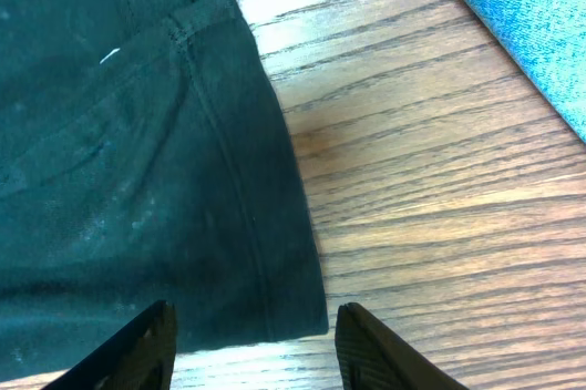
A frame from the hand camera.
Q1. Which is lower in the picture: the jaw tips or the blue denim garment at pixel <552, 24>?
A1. The jaw tips

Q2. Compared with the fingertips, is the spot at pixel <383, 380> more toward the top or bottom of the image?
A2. Bottom

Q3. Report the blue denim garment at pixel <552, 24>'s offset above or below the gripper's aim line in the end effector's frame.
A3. 72 mm up

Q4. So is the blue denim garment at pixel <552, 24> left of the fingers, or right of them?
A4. Right

